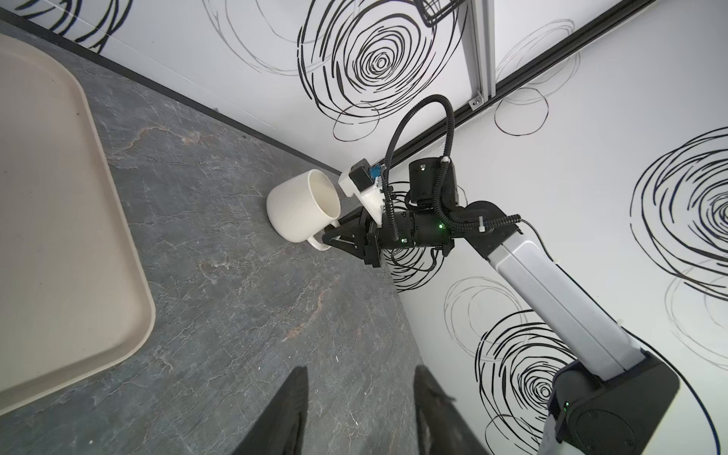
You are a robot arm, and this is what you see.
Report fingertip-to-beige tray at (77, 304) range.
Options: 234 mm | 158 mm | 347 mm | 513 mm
234 mm
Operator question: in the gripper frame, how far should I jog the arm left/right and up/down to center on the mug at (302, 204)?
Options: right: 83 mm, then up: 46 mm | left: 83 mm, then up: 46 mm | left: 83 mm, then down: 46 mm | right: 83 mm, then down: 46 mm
left: 83 mm, then down: 46 mm
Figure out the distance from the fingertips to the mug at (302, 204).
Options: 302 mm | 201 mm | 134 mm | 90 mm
302 mm
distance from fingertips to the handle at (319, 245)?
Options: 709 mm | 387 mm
387 mm
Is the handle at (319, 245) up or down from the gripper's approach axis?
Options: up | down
down
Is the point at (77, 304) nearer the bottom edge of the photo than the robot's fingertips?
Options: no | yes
no
